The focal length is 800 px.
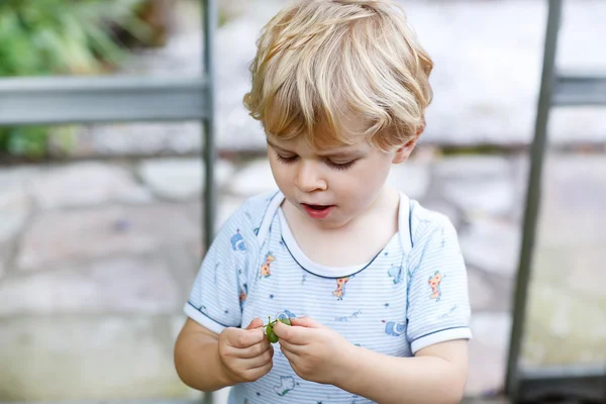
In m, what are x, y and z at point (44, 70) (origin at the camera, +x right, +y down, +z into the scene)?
(-1.49, -0.76, 4.64)

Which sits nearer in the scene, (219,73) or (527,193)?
(527,193)

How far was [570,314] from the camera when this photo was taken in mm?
3271

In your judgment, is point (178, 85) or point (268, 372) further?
point (178, 85)

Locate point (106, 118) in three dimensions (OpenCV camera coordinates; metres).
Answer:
(-0.53, -0.22, 2.15)

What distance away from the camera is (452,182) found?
14.0ft

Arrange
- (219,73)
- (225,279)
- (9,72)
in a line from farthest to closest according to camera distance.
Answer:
1. (219,73)
2. (9,72)
3. (225,279)

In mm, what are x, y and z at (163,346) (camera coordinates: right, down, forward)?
(-535, 554, 3062)

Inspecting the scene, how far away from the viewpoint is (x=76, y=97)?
212 cm

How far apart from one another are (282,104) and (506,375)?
5.84 feet

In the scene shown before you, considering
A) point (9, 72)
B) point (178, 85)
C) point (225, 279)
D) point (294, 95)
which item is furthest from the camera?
point (9, 72)

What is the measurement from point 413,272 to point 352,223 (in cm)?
14

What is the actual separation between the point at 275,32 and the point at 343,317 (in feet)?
1.60

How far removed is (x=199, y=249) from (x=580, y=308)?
1.69 meters

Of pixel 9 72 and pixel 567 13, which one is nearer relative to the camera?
pixel 9 72

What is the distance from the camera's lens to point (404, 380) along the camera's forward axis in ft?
4.25

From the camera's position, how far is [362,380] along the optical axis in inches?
50.3

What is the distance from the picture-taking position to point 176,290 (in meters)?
3.42

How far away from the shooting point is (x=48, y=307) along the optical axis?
10.7ft

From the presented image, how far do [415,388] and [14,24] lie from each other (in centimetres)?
399

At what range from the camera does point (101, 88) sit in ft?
6.95

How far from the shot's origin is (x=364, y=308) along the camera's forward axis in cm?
135

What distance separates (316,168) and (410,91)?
19 cm
